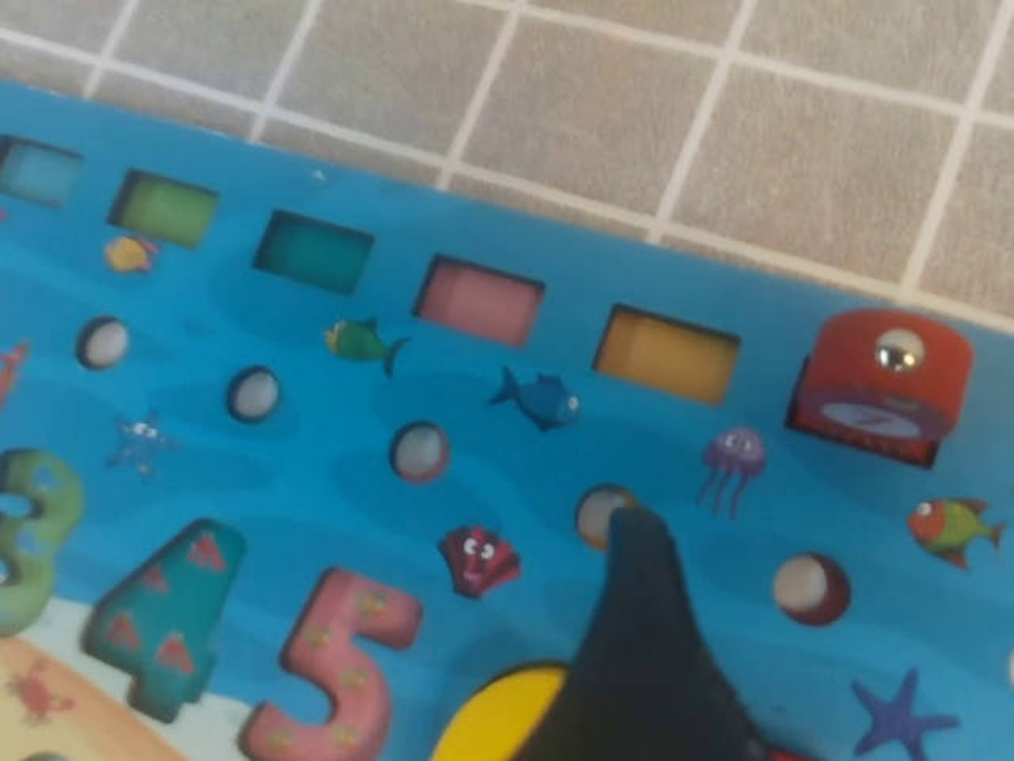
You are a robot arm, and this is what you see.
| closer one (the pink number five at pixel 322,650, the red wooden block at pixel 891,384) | the red wooden block |
